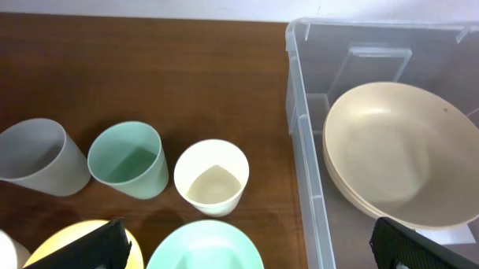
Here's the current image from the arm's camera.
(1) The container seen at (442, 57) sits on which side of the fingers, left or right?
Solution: Right.
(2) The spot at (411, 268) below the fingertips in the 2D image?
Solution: Yes.
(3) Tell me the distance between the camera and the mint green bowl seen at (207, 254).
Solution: 301 mm.
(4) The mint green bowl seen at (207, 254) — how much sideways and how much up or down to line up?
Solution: 53 mm to the left / 180 mm down.
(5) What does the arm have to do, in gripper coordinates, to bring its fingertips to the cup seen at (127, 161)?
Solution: 165 mm to the left / 98 mm down / 218 mm forward.
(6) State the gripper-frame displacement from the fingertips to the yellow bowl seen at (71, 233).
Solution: 192 mm to the left / 133 mm down / 127 mm forward.
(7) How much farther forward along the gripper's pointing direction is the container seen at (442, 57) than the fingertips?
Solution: 312 mm.
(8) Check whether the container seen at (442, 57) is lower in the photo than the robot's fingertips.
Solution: No.
